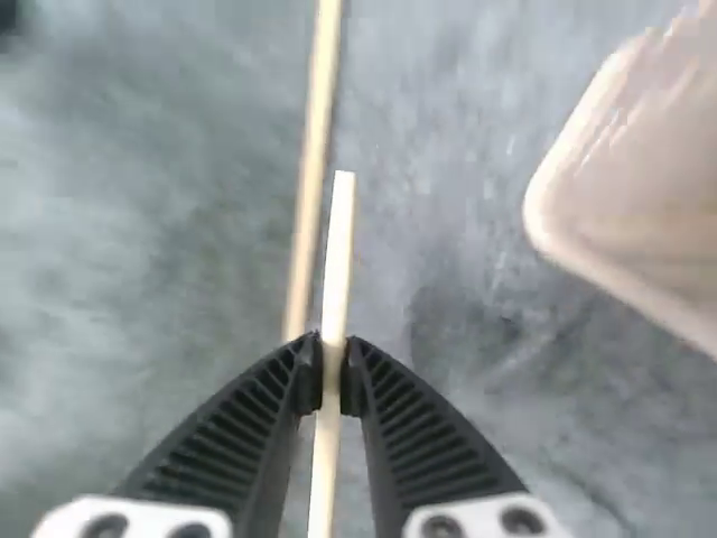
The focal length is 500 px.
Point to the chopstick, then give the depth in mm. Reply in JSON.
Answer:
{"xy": [319, 147], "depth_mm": 189}

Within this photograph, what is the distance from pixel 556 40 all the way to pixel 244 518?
0.587 feet

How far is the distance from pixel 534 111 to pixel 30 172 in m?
0.196

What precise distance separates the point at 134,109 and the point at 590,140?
0.560 feet

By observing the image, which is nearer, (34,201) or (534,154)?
(534,154)

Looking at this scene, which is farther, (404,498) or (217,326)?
(217,326)

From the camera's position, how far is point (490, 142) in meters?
0.181

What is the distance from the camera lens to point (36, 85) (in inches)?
7.99

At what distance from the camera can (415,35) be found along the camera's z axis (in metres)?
0.184

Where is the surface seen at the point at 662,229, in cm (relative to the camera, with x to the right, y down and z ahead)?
(9.9, -1.4, 17.2)

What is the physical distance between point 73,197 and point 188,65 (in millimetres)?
69

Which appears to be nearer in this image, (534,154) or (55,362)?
(534,154)

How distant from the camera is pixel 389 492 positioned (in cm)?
8.3

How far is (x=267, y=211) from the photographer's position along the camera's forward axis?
193mm

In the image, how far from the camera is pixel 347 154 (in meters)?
0.187

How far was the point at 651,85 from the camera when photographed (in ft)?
0.585

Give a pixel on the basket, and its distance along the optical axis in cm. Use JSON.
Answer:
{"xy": [627, 214], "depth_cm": 17.4}

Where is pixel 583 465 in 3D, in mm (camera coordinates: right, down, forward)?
(72, 67, 172)

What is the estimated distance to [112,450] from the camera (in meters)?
0.197
